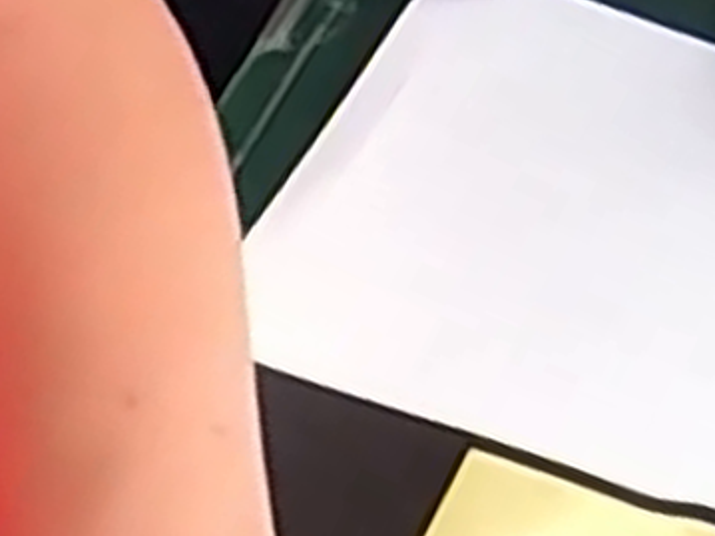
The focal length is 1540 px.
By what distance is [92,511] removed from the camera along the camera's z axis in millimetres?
229

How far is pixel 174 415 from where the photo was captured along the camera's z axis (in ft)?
0.812

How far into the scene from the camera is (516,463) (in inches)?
12.00

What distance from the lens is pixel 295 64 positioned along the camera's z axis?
378mm

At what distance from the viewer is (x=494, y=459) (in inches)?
12.00

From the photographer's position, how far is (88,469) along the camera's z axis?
0.770 feet
